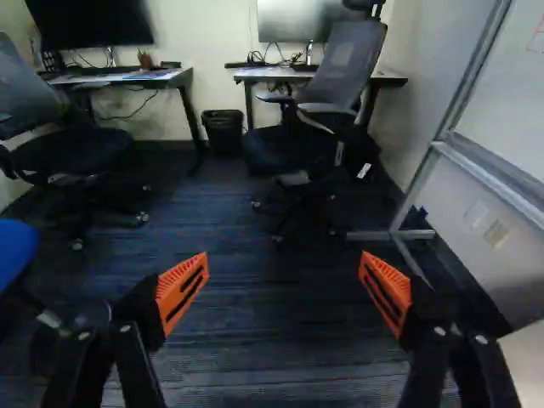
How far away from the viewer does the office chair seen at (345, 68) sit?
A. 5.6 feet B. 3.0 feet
B

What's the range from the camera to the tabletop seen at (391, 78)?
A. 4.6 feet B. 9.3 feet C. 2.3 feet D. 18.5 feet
A

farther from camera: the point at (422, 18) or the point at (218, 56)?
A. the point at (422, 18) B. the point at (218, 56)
B

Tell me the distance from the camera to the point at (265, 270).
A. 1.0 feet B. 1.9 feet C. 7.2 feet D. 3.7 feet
D

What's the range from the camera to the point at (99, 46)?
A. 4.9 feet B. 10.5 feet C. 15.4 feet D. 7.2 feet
A

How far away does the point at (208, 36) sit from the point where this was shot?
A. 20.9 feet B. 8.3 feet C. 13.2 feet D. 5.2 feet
D

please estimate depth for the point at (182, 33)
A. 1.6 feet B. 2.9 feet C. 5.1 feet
C

